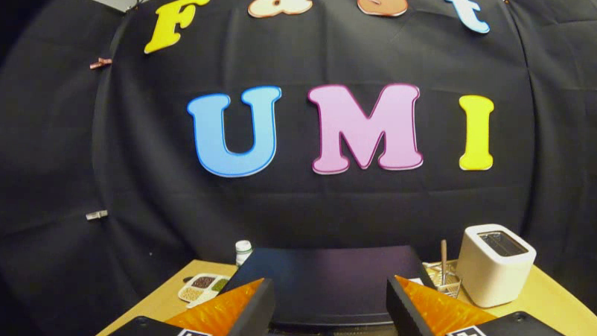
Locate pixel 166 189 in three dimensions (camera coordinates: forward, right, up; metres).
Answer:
(0.724, -0.454, -0.080)

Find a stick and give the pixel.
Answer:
[444,273]

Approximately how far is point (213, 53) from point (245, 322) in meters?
0.833

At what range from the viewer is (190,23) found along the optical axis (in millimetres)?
674

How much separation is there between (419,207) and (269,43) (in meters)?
0.769

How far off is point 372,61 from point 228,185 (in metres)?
0.624

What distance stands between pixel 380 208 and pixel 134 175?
2.873ft

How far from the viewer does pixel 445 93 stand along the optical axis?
62.5 cm

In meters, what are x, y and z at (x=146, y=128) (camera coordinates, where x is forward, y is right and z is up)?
(0.716, -0.551, 0.160)

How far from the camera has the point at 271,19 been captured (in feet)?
2.142

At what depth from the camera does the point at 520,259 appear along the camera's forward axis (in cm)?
29.3

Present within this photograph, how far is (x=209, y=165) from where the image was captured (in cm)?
72.3

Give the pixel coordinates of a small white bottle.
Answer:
[243, 251]

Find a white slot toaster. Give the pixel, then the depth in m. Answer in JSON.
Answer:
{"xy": [495, 264], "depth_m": 0.331}

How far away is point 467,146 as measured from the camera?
63.6cm

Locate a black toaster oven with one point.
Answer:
(327,284)

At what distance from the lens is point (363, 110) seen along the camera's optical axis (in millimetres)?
661

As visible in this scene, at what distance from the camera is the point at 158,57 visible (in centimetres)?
69.9
